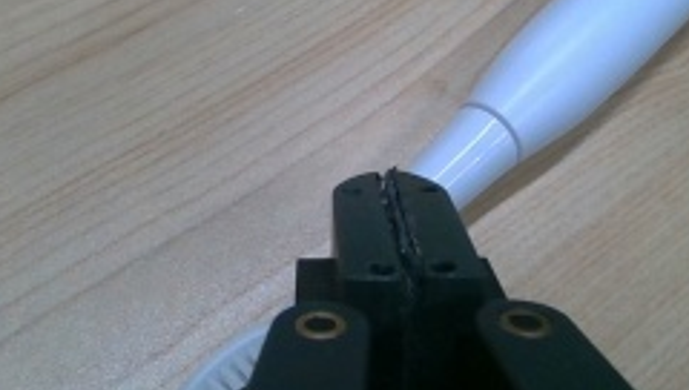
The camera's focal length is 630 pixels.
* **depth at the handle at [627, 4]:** 13.8 cm
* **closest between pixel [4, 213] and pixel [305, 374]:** pixel [305, 374]
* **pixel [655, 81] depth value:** 15.3 cm
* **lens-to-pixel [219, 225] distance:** 12.8 cm
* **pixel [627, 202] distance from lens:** 14.0 cm
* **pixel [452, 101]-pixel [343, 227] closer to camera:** pixel [343, 227]
